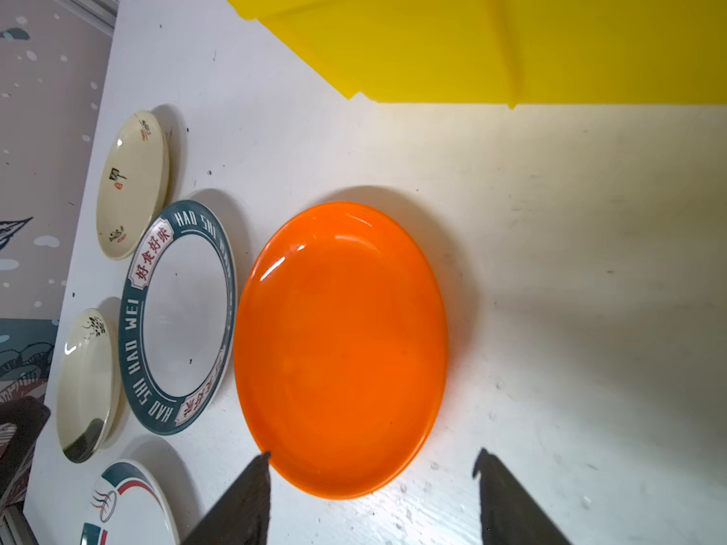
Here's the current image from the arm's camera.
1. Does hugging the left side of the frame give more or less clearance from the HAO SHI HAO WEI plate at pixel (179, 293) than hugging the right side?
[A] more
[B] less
[B] less
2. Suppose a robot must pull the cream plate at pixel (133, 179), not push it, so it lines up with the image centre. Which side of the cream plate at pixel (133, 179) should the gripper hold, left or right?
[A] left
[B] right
[B] right
